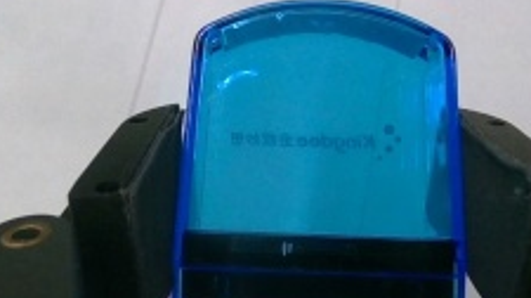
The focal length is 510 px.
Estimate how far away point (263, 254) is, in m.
0.091
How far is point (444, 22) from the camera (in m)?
0.194
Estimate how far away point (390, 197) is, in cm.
9.2
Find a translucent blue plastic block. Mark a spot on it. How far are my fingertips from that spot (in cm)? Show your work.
Where the fingertips would meet: at (301, 174), depth ~ 10.8 cm
Translucent blue plastic block: at (322, 247), depth ~ 9.1 cm
Ahead = object depth - fingertip depth = 9.1 - 10.8 = -1.7 cm
Right of the fingertips ~ 0.3 cm
Down from the fingertips ~ 1.4 cm
Distance = sqrt(ahead**2 + right**2 + down**2) = sqrt((-1.7)**2 + 0.3**2 + 1.4**2) = 2.2 cm
